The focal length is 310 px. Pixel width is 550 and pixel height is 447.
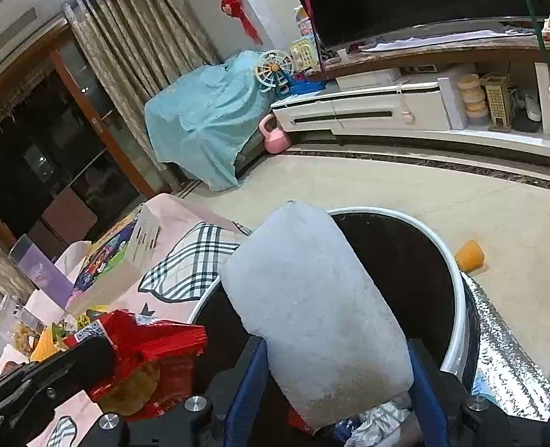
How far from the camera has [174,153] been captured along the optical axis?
219.1cm

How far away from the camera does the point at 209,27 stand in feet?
7.581

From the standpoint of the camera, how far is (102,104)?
2286 mm

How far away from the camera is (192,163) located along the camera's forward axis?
2.066m

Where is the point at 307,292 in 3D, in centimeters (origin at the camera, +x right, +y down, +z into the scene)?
(1.1, 2.3, 10.1)

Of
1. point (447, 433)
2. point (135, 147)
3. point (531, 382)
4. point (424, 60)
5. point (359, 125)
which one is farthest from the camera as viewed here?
point (135, 147)

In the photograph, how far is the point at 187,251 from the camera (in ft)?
1.295

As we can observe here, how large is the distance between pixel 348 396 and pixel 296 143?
191.8 cm

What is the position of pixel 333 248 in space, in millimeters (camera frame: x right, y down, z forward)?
(19, 8, 101)

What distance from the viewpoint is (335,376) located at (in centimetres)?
9.2

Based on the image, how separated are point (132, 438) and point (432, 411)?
0.274 ft

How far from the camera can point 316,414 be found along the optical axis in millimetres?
98

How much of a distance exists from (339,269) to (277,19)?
2101 mm

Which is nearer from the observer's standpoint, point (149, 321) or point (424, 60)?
point (149, 321)

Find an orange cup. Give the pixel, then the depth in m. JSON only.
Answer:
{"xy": [470, 254], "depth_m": 0.643}

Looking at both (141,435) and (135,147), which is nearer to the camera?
(141,435)

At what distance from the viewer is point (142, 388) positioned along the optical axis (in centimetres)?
13.8

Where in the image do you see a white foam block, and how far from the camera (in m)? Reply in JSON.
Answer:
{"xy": [316, 311], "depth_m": 0.098}
